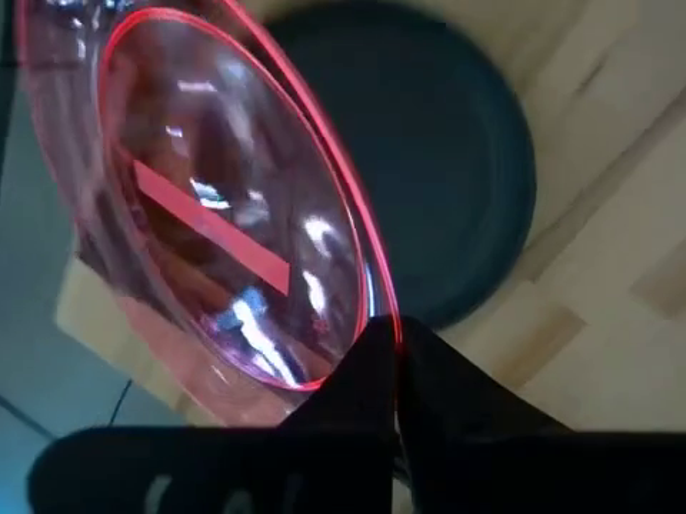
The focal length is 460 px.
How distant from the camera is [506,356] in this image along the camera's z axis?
29.1cm

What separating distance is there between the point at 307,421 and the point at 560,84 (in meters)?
0.226

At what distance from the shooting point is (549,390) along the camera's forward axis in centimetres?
29.0

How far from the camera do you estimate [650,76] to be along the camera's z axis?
212 mm

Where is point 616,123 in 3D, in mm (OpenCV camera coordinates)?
(135, -66, 223)

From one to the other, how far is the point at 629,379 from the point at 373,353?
257mm

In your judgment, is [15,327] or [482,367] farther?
[15,327]

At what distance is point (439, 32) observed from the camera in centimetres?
23.2

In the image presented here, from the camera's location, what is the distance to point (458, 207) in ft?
0.855

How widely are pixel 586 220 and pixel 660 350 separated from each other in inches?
3.57

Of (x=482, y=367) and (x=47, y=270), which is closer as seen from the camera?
(x=482, y=367)

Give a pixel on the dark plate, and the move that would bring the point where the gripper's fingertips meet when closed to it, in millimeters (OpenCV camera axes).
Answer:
(449, 157), offset (45, -74, 143)

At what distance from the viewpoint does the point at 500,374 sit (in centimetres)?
29.8

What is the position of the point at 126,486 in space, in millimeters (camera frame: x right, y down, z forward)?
(-17, 18, 35)

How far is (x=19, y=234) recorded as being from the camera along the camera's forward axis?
1.811m

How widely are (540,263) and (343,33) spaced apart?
16.8 centimetres

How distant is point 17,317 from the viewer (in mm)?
2025
